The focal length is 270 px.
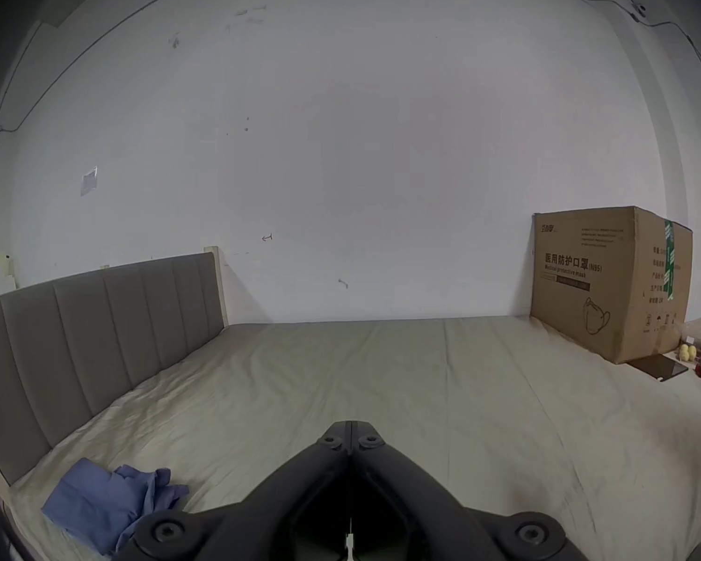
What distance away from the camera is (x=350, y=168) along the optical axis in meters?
1.092

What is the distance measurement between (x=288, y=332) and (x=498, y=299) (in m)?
0.966

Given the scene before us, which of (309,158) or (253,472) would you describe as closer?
(253,472)

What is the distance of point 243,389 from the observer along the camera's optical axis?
0.592 meters

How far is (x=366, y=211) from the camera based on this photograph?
3.661 ft

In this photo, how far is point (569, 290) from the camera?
82.2 cm

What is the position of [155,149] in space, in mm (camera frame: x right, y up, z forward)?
(-1063, 760, 1102)

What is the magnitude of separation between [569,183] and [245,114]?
1.643 m

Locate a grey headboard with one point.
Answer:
(69, 355)

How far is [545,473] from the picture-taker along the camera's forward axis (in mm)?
260

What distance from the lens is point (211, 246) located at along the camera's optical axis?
1170 mm

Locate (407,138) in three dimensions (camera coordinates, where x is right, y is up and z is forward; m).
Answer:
(0.247, 0.628, 1.053)

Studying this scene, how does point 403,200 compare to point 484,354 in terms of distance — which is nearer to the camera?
point 484,354

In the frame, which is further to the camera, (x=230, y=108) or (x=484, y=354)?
(x=230, y=108)

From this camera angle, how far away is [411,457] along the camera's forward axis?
0.356 metres

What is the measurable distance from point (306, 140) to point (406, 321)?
2.990 ft

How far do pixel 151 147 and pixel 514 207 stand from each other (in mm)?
1908

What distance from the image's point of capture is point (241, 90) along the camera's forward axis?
1051 mm
